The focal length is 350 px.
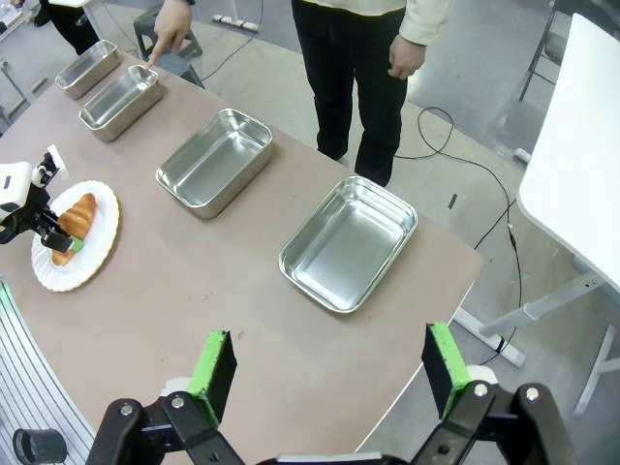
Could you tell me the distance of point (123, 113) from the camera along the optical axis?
0.62m

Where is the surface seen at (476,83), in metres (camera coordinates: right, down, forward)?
(1.046, -0.985, 1.894)

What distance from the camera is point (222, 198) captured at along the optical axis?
528 millimetres

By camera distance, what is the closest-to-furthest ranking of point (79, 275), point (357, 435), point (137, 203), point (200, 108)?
point (357, 435) < point (79, 275) < point (137, 203) < point (200, 108)

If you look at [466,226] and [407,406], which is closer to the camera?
[407,406]

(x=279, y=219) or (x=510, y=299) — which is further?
(x=510, y=299)

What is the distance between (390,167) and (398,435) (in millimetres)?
1071

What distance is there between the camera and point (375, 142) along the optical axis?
121.7 cm

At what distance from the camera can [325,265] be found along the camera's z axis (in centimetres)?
50.5

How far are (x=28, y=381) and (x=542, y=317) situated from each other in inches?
70.60

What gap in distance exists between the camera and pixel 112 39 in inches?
93.39

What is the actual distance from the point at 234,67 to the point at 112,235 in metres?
1.91

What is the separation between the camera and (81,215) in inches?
21.37

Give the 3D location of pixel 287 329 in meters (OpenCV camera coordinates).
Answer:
(-0.032, 0.125, 0.473)

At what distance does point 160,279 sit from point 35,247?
31.3cm

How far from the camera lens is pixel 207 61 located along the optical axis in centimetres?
213.2

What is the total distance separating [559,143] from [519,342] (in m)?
0.96

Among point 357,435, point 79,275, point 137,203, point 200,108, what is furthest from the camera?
point 200,108

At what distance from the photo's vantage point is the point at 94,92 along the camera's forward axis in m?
0.74

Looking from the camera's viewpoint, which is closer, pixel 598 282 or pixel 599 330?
pixel 598 282

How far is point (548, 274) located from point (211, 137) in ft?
4.96

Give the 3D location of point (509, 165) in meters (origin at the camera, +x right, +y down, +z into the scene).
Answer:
(1.051, -0.394, 1.624)

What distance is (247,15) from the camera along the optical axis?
2.35m
